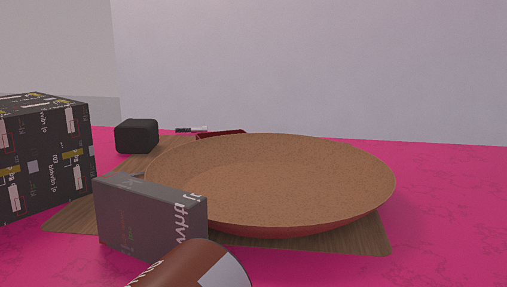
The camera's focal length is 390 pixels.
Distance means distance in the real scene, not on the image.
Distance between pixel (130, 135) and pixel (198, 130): 11.7 cm
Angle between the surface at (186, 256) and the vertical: 86 degrees
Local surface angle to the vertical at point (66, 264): 90 degrees
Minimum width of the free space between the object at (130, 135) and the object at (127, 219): 18.8 cm
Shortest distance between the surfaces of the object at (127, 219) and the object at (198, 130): 27.5 cm
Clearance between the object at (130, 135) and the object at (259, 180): 7.0 cm
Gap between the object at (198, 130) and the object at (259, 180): 11.1 cm
